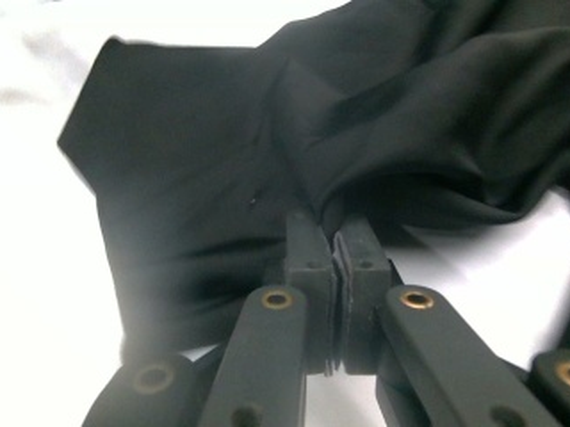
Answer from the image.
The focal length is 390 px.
estimated depth of the shorts at (205, 161)	16.0cm
the shorts at (205, 161) ↔ the point at (385, 193) distance	8.0cm
the point at (449, 189) / the point at (84, 276) distance	12.6cm
nearer of the point at (353, 31) and the point at (385, 102)	The point at (385, 102)
the point at (385, 193) depth estimate	11.3cm
farther one between the point at (84, 276) and the point at (449, 189)	The point at (84, 276)
camera-to-point at (191, 159) distance	16.2cm
